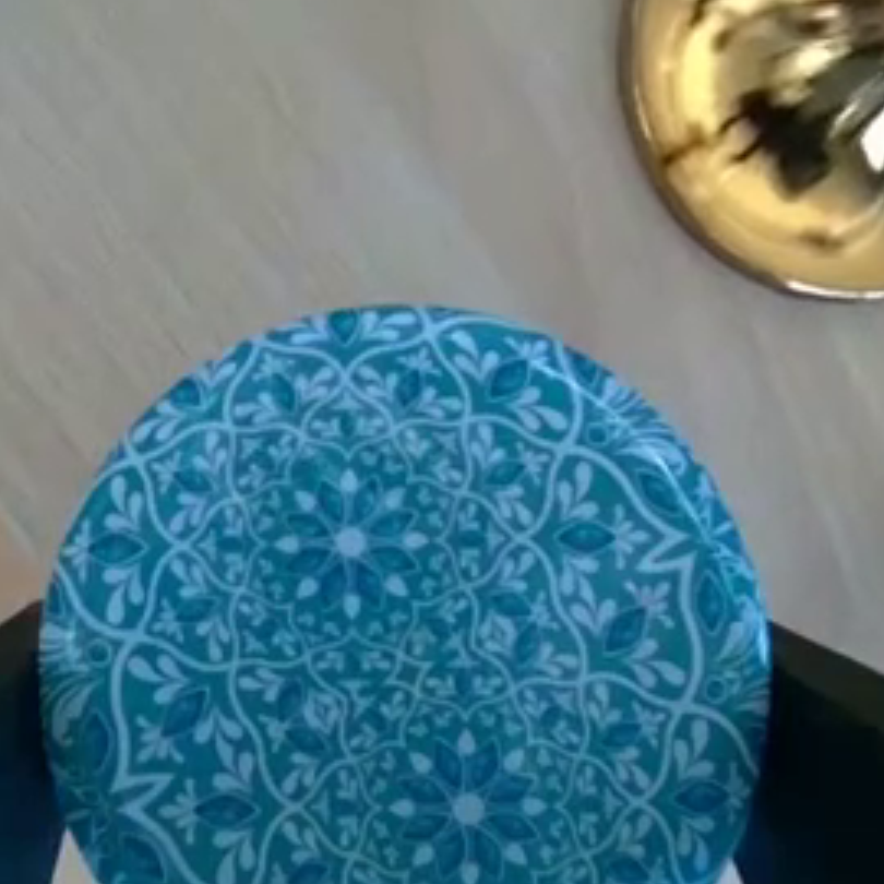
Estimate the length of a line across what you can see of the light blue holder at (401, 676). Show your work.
True size ≈ 5.9 cm
Edge pixels: (40, 682), (767, 682)
Size in the image = 767 − 40 = 727 px
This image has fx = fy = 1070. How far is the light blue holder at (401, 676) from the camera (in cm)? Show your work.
Depth = focal length × true size ÷ size in the image = 1070 × 5.9 ÷ 727 = 8.7 cm
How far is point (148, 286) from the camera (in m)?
0.144
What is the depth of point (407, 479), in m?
0.085
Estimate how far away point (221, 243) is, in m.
0.144
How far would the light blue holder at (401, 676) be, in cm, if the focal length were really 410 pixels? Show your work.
Depth = focal length × true size ÷ size in the image = 410 × 5.9 ÷ 727 = 3.3 cm
